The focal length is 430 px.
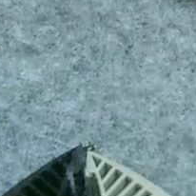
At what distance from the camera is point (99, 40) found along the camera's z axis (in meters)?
0.135

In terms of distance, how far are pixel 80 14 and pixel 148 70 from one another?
2.8cm

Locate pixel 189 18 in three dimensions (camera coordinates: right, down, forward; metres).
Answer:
(0.029, -0.025, 0.135)

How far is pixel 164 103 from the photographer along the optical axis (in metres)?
0.131

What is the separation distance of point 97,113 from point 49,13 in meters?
0.035

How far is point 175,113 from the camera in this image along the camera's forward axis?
0.131 m

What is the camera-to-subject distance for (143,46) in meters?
0.134

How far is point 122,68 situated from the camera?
133 millimetres

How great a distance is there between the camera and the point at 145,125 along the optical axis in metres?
0.131

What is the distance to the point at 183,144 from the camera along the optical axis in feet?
0.425

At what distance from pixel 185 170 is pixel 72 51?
0.164ft

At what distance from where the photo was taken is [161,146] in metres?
0.130

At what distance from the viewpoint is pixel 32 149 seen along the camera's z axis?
0.428ft

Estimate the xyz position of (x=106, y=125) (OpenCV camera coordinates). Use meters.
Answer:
(0.003, 0.008, 0.131)

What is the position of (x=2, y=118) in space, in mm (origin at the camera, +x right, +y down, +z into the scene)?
(-29, 6, 132)
